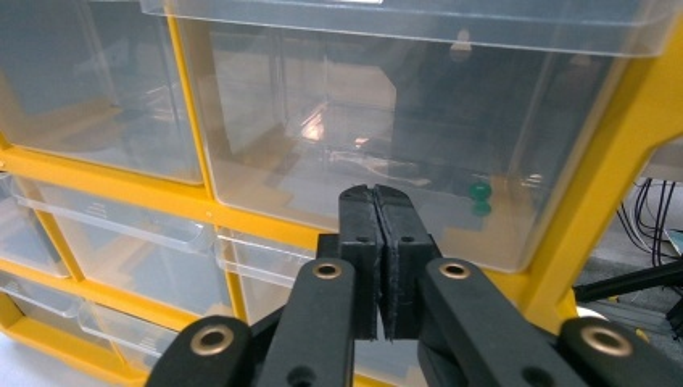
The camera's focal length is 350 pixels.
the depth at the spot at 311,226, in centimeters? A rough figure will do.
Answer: 12 cm
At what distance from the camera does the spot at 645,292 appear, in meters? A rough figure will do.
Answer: 1.14 m
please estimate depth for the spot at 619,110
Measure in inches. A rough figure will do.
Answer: 3 in
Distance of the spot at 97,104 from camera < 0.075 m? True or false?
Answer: false
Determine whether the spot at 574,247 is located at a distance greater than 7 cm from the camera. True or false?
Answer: true
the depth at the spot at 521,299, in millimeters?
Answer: 95 mm
